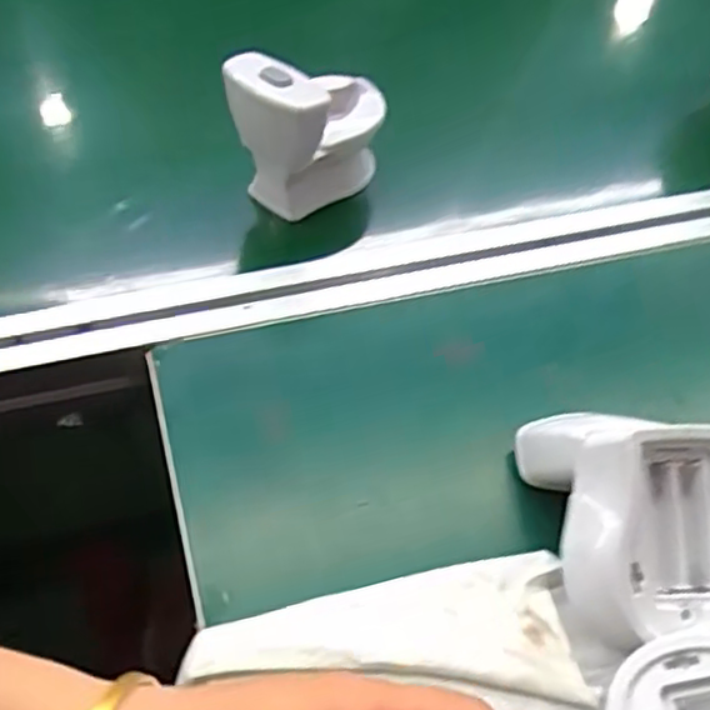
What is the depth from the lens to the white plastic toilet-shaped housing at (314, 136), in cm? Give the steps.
Edge pixels: (289, 65), (289, 222)
Real span parallel to the image plane: about 9.7 cm
Span in the image = 222 - 65 = 157 px
Focal length: about 800 px
Depth = focal length * real span / span in the image = 800 * 9.7 / 157 = 49.4 cm
